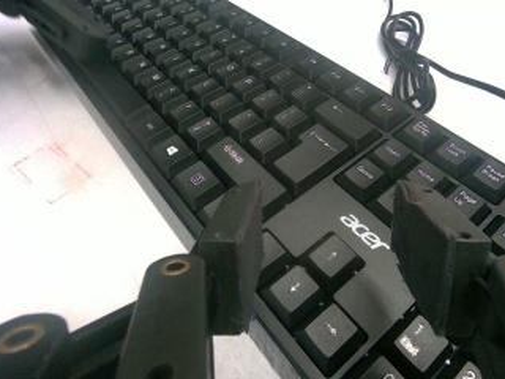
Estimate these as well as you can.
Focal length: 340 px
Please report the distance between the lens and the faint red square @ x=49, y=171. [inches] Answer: 7
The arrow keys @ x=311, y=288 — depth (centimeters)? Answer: 12
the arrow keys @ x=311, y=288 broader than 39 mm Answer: no
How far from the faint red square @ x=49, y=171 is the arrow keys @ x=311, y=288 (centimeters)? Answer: 16
